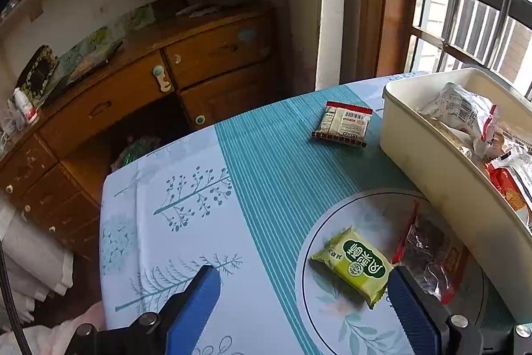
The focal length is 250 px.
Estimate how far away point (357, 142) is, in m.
0.303
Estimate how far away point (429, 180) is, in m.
0.242
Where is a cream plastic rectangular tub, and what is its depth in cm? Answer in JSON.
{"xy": [480, 216], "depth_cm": 18.8}
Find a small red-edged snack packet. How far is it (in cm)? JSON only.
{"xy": [344, 123], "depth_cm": 32.0}
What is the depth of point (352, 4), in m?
0.479
